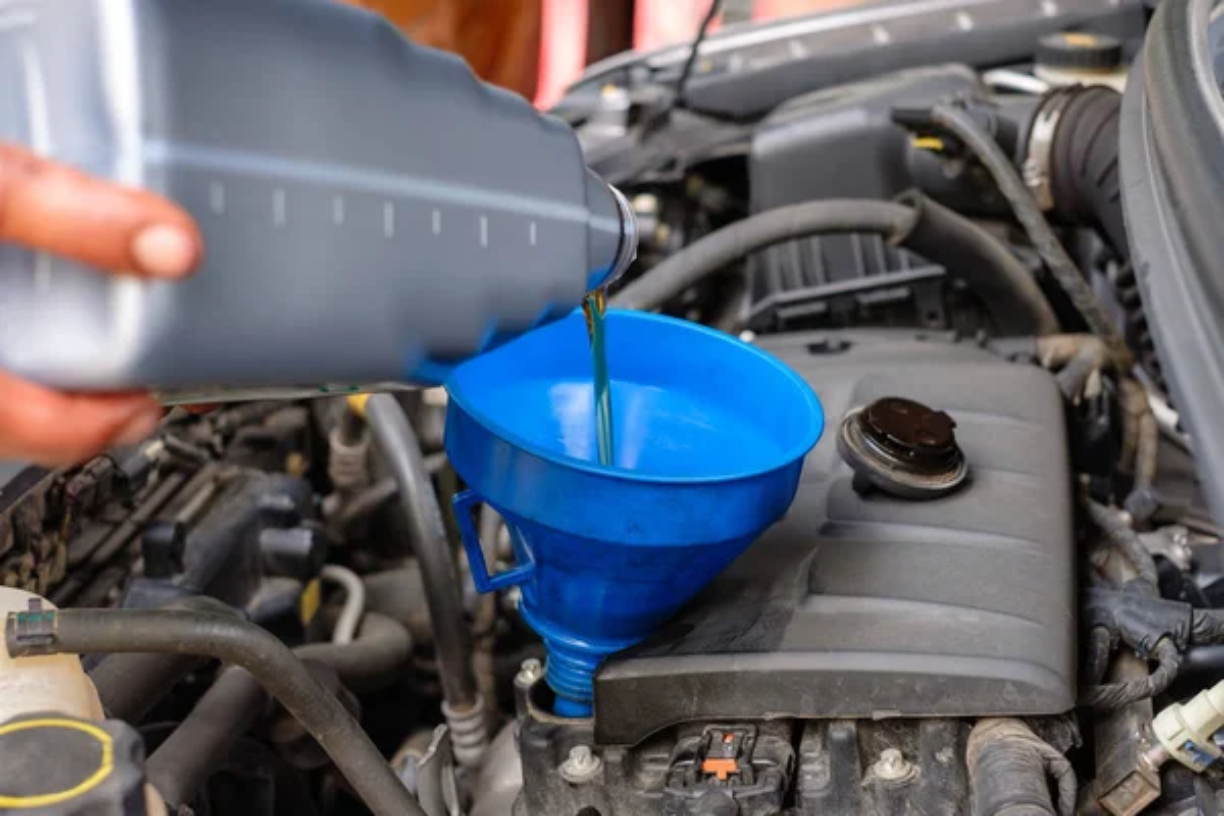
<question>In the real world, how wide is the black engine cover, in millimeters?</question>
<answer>248 mm.</answer>
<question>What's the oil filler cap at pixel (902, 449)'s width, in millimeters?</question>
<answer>63 mm.</answer>
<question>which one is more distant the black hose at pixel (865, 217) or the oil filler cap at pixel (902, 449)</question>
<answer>The black hose.</answer>
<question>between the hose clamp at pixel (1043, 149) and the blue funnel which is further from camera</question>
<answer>The hose clamp.</answer>
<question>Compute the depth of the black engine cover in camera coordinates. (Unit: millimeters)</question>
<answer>983 mm.</answer>
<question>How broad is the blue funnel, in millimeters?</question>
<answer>138 mm.</answer>
